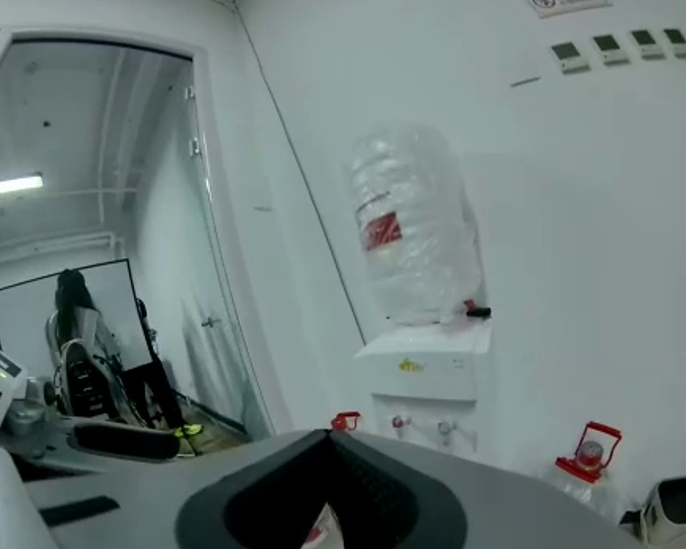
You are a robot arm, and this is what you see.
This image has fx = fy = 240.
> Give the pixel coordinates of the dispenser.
431,379
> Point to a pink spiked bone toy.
No pink spiked bone toy in view, so I can't say.
